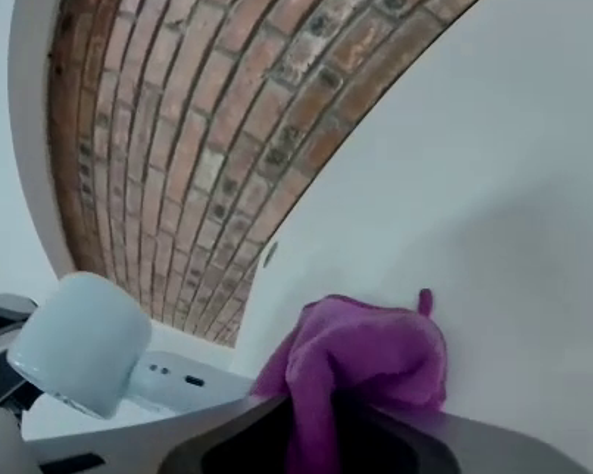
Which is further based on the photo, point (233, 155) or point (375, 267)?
point (233, 155)

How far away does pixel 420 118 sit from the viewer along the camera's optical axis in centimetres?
21.3

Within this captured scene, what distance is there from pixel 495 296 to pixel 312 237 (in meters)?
0.26

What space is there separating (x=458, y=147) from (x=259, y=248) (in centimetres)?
53.3

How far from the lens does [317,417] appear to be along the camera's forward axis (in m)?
0.08

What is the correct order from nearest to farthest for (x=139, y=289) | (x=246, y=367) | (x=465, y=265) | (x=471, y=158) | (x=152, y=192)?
(x=465, y=265) < (x=471, y=158) < (x=246, y=367) < (x=152, y=192) < (x=139, y=289)

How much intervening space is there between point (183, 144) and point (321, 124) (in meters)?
0.29

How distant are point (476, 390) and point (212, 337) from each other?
1228mm

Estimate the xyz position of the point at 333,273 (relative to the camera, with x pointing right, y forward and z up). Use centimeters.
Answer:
(3.8, 22.2, -3.6)

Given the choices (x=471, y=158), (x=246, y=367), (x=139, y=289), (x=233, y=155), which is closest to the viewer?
(x=471, y=158)

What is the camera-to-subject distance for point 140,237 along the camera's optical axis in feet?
2.12

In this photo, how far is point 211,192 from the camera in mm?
523

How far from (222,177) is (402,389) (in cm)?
51.0

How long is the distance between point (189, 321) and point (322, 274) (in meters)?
1.00

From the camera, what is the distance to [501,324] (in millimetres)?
68

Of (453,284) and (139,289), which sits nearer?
(453,284)

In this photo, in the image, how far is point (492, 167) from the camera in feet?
0.36

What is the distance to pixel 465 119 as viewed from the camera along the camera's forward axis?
0.489 feet

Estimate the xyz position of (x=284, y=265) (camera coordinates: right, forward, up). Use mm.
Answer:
(-20, 376, -48)

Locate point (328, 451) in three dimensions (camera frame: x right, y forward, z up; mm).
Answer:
(14, 74, -99)

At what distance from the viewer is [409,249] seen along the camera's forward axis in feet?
0.47

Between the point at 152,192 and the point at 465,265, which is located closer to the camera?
the point at 465,265

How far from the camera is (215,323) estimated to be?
94.8 centimetres
